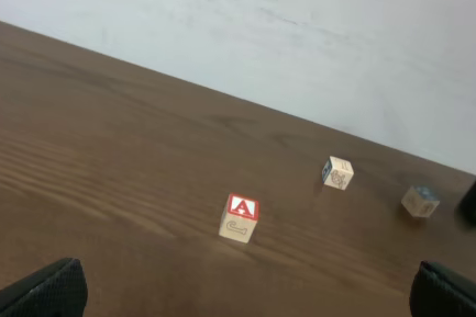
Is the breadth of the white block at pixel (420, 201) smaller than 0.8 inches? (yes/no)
No
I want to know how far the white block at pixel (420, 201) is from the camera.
Approximately 46.5 centimetres.
